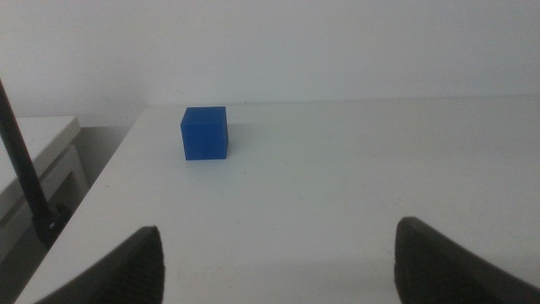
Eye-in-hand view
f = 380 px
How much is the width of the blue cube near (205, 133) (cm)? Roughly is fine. 6 centimeters
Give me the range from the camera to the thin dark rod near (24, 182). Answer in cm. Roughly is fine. 45 centimeters
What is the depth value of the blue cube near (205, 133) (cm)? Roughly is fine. 47 centimeters
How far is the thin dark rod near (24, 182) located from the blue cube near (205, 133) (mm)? 217 millimeters
